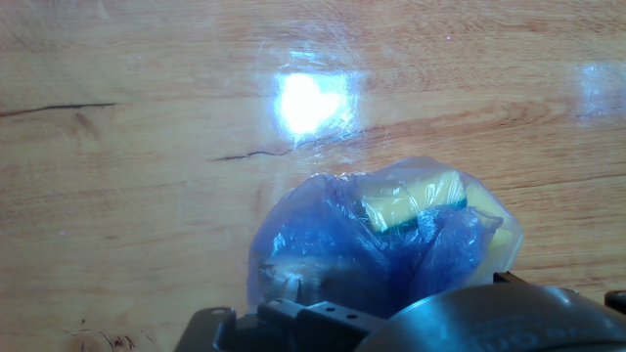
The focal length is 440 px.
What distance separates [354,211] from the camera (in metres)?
0.326

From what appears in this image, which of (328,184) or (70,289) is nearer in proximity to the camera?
(328,184)

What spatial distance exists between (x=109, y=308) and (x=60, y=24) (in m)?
0.275

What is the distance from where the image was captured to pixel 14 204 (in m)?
0.426

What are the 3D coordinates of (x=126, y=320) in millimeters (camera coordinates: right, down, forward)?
(-186, 138, 430)

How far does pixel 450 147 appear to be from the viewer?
0.425 meters

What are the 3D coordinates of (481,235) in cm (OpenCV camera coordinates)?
(11.0, 3.9, 30.0)

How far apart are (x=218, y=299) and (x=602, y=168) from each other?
389 mm

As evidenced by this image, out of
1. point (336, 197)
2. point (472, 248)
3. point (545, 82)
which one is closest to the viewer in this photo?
point (472, 248)

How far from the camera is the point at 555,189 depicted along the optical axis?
425mm

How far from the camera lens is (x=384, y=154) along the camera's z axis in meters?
0.426

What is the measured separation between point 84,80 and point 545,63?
0.438 metres

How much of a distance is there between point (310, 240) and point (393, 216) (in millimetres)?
68

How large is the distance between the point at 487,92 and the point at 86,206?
1.310 ft

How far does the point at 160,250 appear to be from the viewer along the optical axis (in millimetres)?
429

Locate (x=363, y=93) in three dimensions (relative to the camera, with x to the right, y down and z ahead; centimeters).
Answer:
(4.2, -8.1, 42.3)

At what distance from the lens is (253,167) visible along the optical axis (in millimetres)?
426

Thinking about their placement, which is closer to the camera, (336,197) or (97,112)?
(336,197)

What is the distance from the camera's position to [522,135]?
424 mm

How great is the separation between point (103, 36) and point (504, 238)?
403 millimetres

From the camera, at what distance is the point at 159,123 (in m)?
0.425

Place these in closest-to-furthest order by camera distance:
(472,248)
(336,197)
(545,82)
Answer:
(472,248), (336,197), (545,82)

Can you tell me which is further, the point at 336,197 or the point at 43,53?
the point at 43,53
